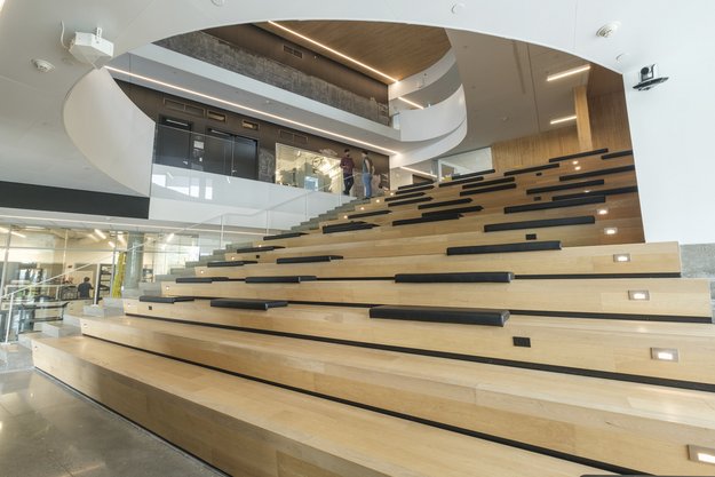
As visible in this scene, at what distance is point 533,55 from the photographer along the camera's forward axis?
5.45 metres

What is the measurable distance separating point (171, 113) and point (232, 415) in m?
8.48

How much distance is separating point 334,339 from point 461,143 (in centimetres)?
834

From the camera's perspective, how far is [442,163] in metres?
11.1

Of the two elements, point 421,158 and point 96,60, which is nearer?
point 96,60

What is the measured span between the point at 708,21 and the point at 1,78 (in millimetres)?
4667

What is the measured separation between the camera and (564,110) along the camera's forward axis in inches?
285

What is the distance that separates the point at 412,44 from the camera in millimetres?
10656

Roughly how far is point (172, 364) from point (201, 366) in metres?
0.29

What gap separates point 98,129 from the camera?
4082 mm

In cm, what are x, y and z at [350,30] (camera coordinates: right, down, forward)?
(-20, -613, 1018)

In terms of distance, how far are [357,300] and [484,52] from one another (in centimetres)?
493

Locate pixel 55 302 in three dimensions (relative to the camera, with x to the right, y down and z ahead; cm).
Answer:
(-588, 125, 673)

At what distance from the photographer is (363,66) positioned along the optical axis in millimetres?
12070

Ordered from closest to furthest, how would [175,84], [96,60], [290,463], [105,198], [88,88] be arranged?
[290,463], [96,60], [88,88], [105,198], [175,84]

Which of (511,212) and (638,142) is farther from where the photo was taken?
(511,212)

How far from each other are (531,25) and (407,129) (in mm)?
9174

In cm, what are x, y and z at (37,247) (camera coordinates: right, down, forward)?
(-663, 19, 715)

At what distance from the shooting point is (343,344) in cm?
212

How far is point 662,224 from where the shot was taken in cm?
232

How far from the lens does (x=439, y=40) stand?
34.1ft

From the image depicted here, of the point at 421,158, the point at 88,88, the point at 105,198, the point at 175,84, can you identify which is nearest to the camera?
the point at 88,88

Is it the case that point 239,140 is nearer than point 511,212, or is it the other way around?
point 511,212
